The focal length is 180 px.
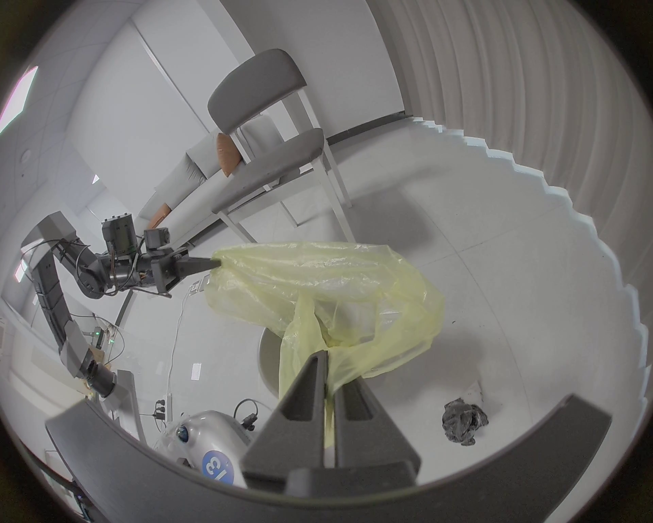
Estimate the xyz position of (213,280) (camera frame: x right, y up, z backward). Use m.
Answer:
(-0.176, -0.029, -0.246)

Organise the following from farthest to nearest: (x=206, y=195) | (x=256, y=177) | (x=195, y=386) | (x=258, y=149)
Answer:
(x=206, y=195) → (x=258, y=149) → (x=195, y=386) → (x=256, y=177)

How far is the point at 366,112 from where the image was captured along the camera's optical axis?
1.452 m

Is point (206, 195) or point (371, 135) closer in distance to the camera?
point (206, 195)

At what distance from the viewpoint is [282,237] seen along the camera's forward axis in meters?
1.002

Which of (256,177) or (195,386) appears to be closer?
(256,177)

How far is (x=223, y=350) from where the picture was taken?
683mm

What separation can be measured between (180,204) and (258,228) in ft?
3.557

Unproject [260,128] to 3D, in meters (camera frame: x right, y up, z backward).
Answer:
(-0.490, 0.986, -1.072)

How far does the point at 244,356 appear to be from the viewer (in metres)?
0.627

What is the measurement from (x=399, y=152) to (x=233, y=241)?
1395 millimetres

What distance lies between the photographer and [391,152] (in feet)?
3.642

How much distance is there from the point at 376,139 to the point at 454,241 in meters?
1.322

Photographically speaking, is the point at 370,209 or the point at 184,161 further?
the point at 184,161

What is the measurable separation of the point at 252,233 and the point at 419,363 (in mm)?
1218

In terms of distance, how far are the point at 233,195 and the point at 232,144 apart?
34.67 inches

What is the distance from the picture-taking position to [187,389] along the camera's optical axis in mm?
621

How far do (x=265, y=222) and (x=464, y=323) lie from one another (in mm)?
1237

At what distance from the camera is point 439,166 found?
81.9cm

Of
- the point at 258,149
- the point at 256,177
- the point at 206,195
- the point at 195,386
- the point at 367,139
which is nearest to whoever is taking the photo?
the point at 256,177

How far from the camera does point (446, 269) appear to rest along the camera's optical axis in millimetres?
510

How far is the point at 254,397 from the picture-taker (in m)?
0.505

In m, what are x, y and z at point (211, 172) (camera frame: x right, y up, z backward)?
(-1.166, 0.905, -1.483)
